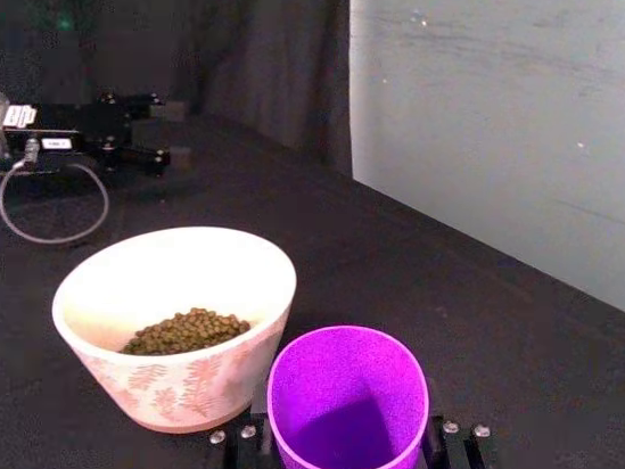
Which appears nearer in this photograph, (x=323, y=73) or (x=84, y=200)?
(x=84, y=200)

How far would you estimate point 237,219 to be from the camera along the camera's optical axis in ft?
1.644

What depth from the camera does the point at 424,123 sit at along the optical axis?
2.791 feet

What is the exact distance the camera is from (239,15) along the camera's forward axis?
0.858 m

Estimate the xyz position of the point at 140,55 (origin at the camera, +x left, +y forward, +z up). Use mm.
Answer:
(309, 800, 323)

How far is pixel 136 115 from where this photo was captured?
441 mm

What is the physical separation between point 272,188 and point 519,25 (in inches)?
17.44

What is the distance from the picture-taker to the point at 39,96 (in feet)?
2.426

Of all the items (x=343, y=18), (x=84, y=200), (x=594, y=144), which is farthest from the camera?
(x=343, y=18)

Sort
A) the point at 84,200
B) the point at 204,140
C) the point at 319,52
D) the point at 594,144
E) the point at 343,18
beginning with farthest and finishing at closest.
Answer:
1. the point at 319,52
2. the point at 343,18
3. the point at 204,140
4. the point at 594,144
5. the point at 84,200

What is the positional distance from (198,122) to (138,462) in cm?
71.4

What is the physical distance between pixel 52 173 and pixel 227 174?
22.6 centimetres

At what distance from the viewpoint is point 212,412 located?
0.245m

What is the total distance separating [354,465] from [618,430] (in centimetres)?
19.0

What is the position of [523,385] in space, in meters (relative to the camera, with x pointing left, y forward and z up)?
(-0.139, 0.294, -0.100)

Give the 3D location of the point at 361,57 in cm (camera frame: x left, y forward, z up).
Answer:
(-10.3, 93.8, 37.3)

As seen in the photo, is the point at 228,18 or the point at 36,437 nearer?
the point at 36,437

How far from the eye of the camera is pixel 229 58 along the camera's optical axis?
2.929 feet

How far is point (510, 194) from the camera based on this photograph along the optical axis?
0.743 meters

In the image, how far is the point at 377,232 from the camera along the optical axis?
1.559 ft

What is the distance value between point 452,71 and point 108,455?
0.750 m

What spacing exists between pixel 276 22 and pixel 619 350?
81.3cm
